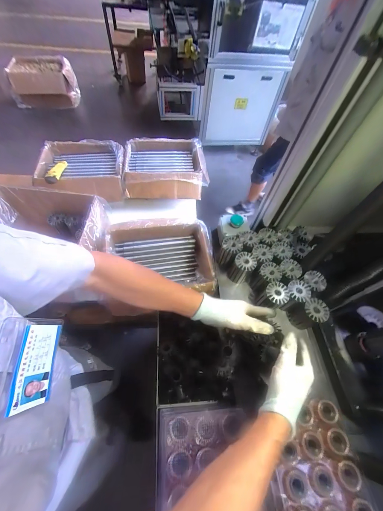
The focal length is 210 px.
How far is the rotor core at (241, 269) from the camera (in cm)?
56.3
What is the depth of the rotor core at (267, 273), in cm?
55.5
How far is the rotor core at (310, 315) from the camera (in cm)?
51.0
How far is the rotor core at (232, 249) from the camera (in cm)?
58.8
